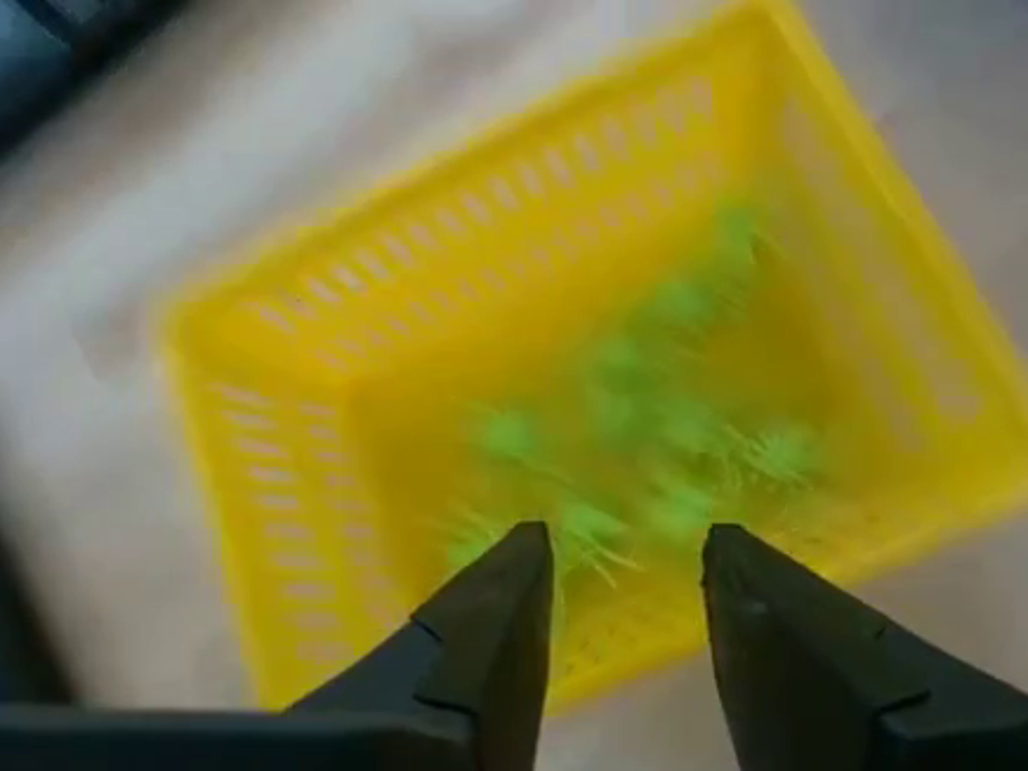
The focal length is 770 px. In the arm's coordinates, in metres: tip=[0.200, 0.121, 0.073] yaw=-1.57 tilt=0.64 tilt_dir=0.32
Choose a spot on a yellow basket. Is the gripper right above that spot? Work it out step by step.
Yellow basket: at (406, 305)
Spot straight below the gripper: (687, 591)
Gap right in the picture: about -0.066 m
Gap up in the picture: about 0.070 m
Picture right, in the arm's axes = (cos(yaw), sin(yaw)) = (cos(-1.57), sin(-1.57)) = (0.001, -1.000)
Picture up, in the arm's axes = (-sin(yaw), cos(yaw)) = (1.000, 0.001)
Move = gap right * picture right + gap up * picture up = -0.066 * (0.001, -1.000) + 0.070 * (1.000, 0.001) = (0.070, 0.066) m
Goal = tip + move = (0.200, 0.121) + (0.070, 0.066) = (0.270, 0.187) m
Length of the move = sqrt(0.070^2 + 0.066^2) = 0.096 m
Lined up (within 0.02 m)? 0.096 >= 0.02, so no
